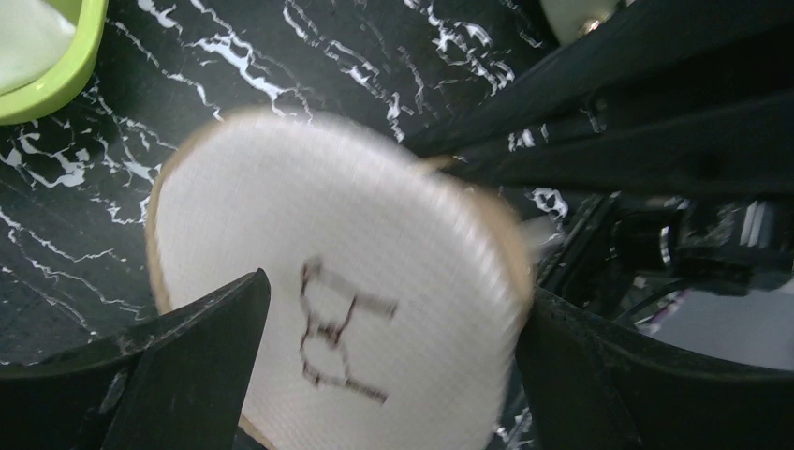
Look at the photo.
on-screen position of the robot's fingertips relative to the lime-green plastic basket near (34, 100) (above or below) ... Below
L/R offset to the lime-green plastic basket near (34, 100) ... Left by 158 mm
